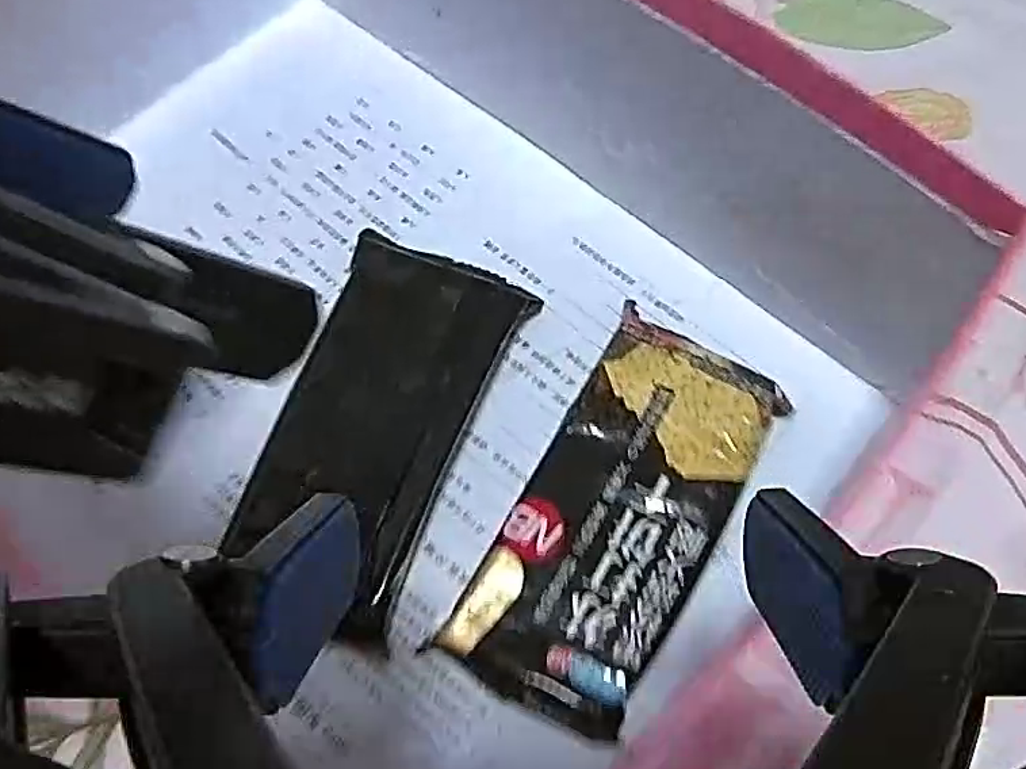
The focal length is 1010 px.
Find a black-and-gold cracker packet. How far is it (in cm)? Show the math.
Position in the image: (630, 515)
Edge pixels: (529, 482), (701, 573)
Size in the image = √((701 − 529)² + (573 − 482)²) = 195 px
Real size ≈ 5.5 cm
Distance from the camera = focal length × real size ÷ size in the image = 1010 × 5.5 ÷ 195 = 28.5 cm
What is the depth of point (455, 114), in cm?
36.1
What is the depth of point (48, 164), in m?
0.174
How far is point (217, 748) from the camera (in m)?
0.063
